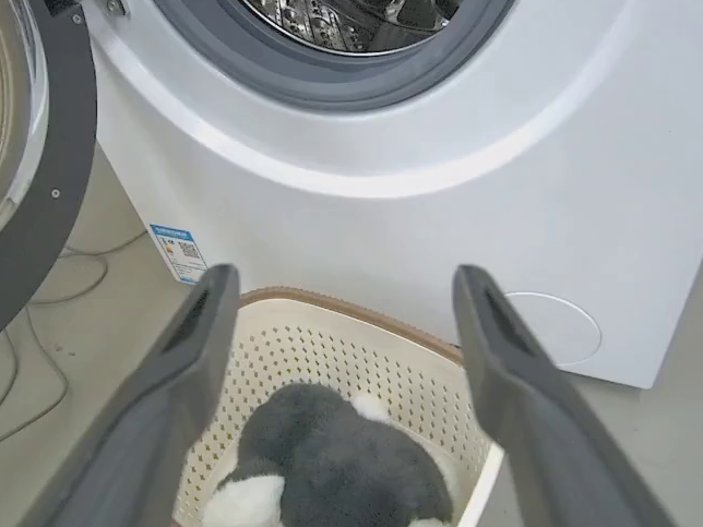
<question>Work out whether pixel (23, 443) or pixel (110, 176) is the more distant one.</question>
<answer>pixel (110, 176)</answer>
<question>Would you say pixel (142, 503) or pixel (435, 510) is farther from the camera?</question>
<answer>pixel (435, 510)</answer>
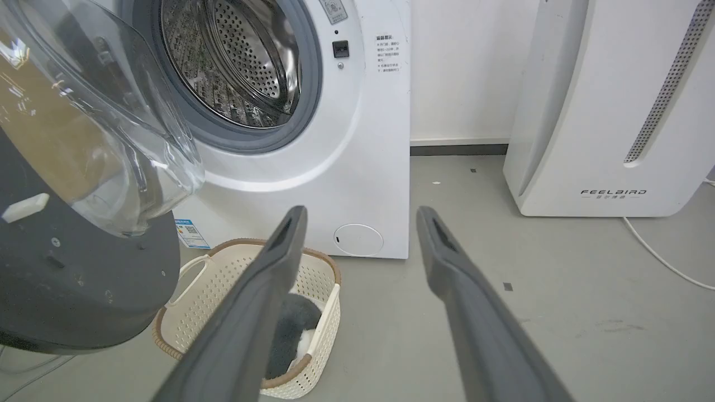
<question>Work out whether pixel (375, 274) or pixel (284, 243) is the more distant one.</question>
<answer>pixel (375, 274)</answer>
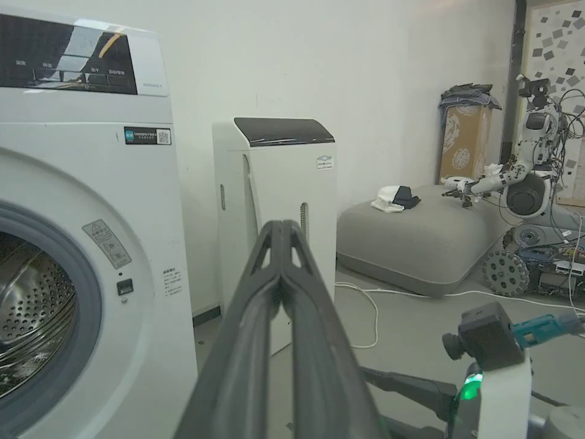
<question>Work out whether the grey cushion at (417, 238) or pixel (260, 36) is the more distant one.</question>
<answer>the grey cushion at (417, 238)</answer>
